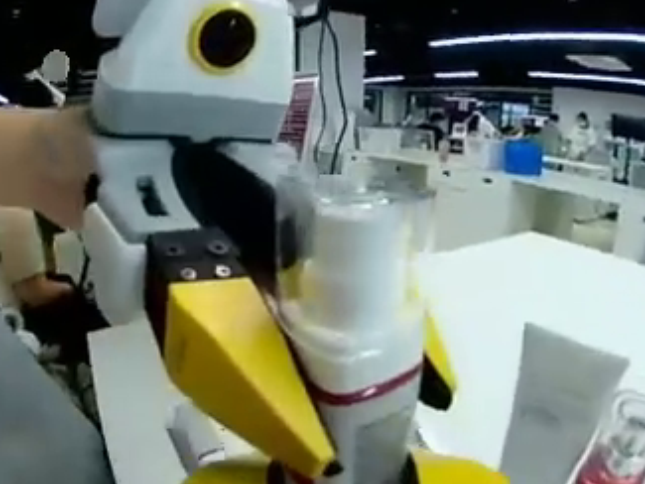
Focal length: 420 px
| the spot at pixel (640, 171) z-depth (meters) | 2.91 |
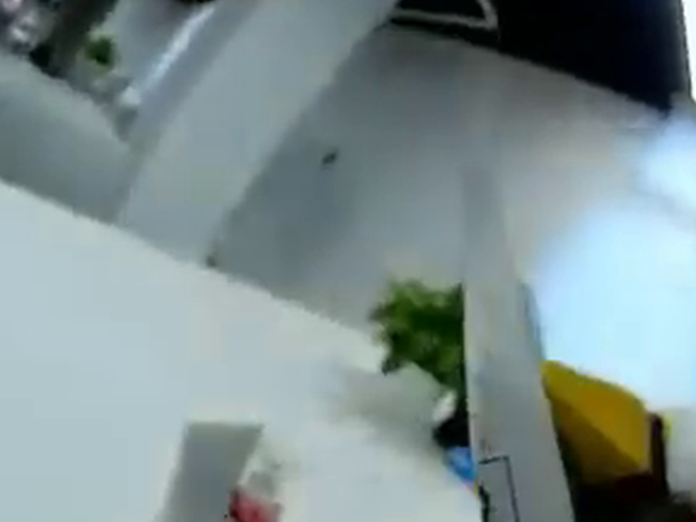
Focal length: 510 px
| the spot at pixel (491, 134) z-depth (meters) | 2.81 |
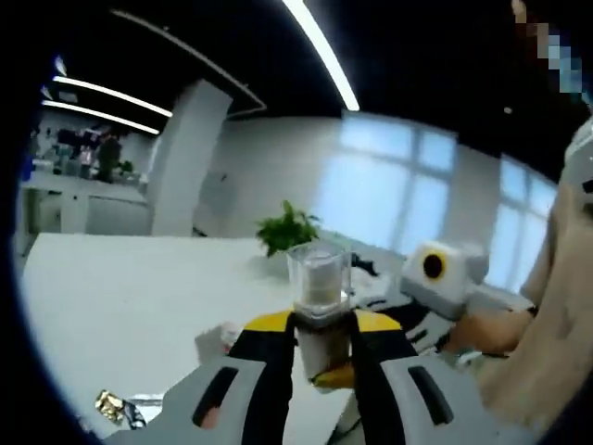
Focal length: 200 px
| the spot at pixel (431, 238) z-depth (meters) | 2.00 |
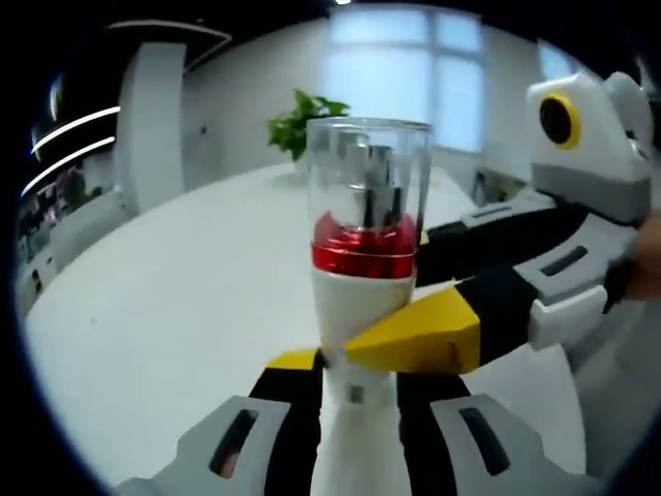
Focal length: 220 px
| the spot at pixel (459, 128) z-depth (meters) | 1.65 |
